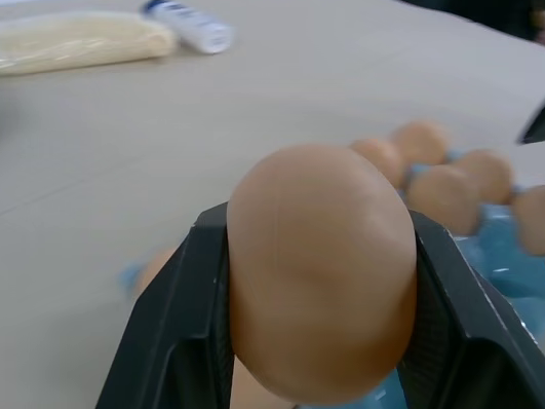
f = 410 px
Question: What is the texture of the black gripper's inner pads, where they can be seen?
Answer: Finely ridged

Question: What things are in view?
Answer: Eggs, a blue egg carton, a black gripper, a pale packet and a white tube-like item

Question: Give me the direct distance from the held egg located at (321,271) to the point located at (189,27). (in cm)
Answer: 42.7 cm

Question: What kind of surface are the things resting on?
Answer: They are resting on a plain, pale, light grey or off-white surface.

